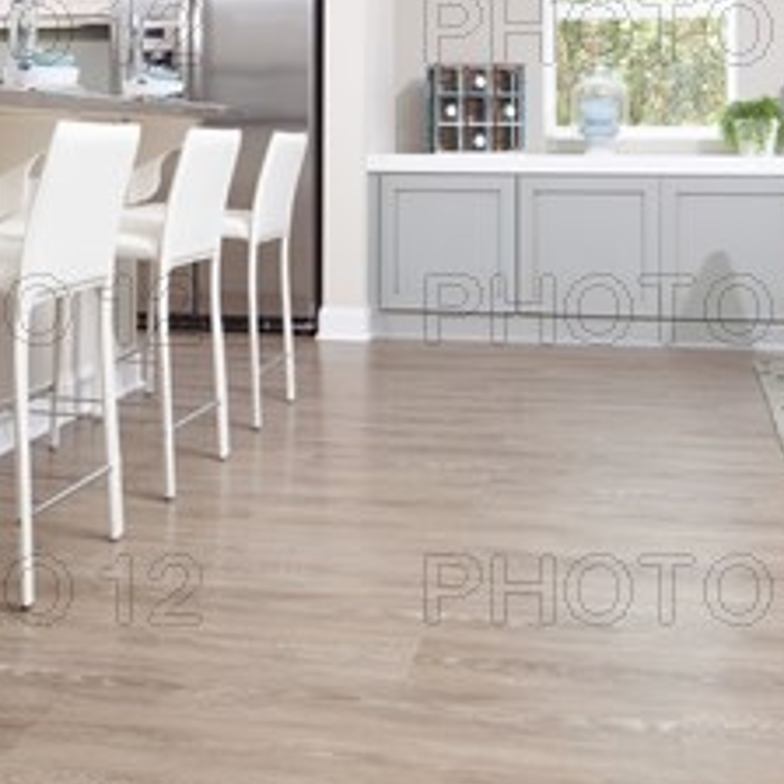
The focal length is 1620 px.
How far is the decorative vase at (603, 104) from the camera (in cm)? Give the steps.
Edges: (600, 67), (600, 152)
Real size: about 35.4 cm
Apparent size = 152 - 67 = 85 px
Depth = focal length * real size / apparent size = 1620 * 35.4 / 85 = 674.7 cm
